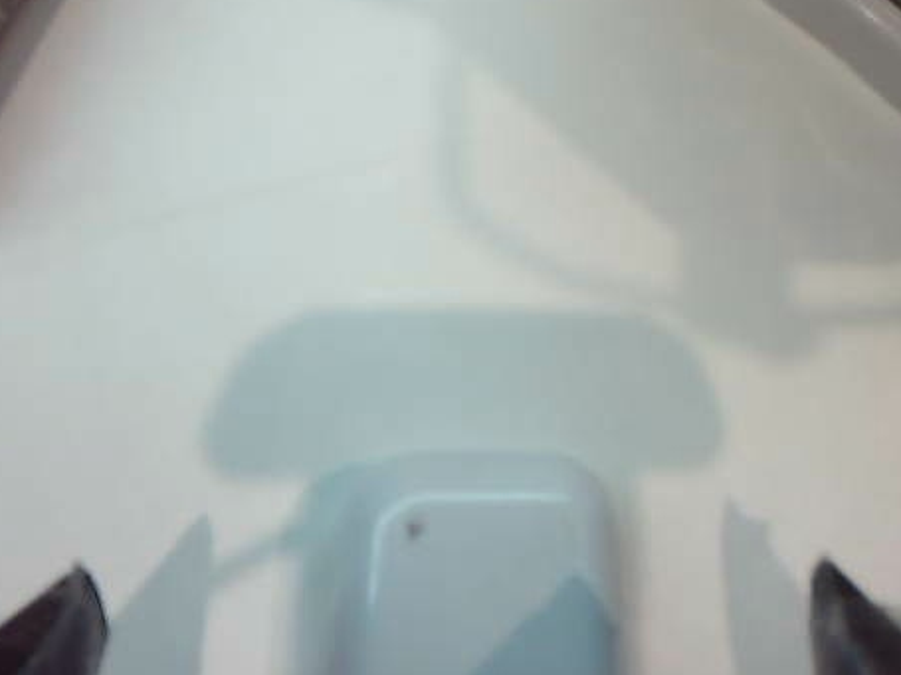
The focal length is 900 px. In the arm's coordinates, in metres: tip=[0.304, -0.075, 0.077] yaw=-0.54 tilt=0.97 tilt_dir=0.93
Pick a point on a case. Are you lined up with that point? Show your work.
Case: pixel (468, 577)
Where the gripper would land if lowered straight down: (433, 621)
Gap right in the picture ≈ 0.004 m
Gap up in the picture ≈ 0.006 m
Picture right, in the arm's axes = (cos(yaw), sin(yaw)) = (cos(-0.54), sin(-0.54)) = (0.858, -0.514)
Picture up, in the arm's axes = (-sin(yaw), cos(yaw)) = (0.514, 0.858)
Move = gap right × picture right + gap up × picture up = 0.004 × (0.858, -0.514) + 0.006 × (0.514, 0.858) = (0.007, 0.003) m
Target = tip + move = (0.304, -0.075) + (0.007, 0.003) = (0.311, -0.072) m
Length of the move = √(0.007² + 0.003²) = 0.008 m
Lined up (within 0.02 m)? 0.008 < 0.02, so yes
